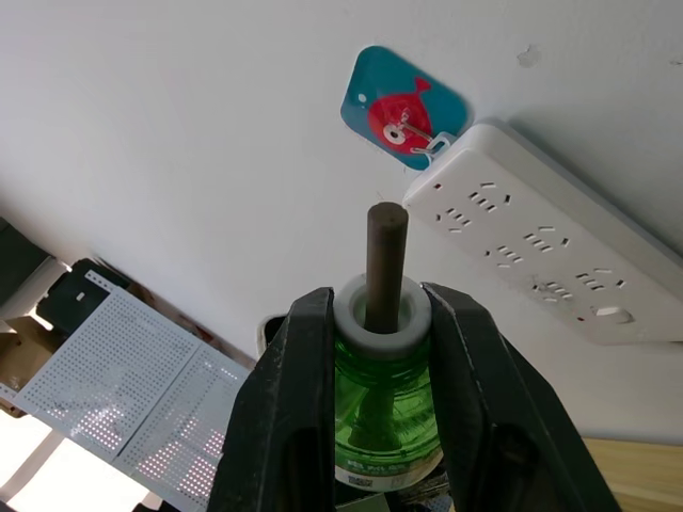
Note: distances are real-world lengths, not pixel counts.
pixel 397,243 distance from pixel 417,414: 4 centimetres.
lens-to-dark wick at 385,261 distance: 8 centimetres.
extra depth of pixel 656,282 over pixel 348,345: 12 centimetres.
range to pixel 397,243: 7 centimetres.
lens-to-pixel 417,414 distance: 9 centimetres.
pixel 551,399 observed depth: 6 centimetres.
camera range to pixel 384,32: 19 centimetres.
